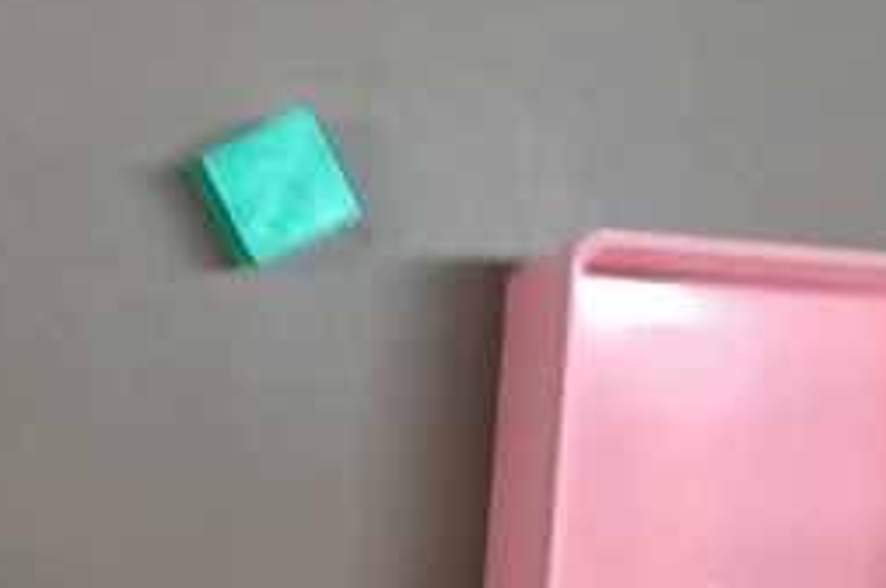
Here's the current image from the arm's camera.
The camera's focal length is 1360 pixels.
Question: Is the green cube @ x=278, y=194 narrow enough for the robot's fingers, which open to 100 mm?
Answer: Yes

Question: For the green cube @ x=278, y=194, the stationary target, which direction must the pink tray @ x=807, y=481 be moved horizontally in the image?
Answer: Left

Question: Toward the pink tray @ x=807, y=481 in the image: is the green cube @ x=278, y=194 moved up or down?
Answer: Down

